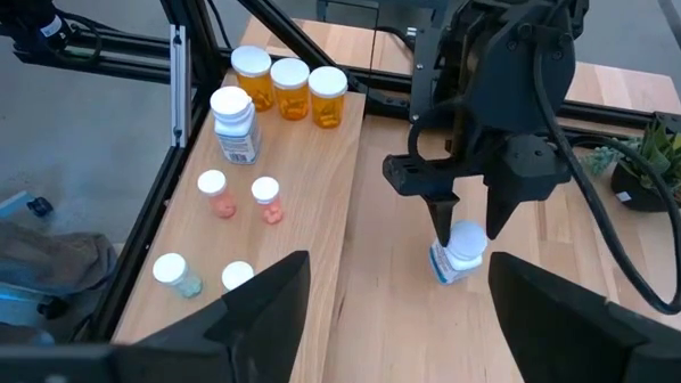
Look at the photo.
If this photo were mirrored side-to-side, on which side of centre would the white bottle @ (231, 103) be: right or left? right
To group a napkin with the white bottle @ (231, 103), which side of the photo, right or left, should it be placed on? left
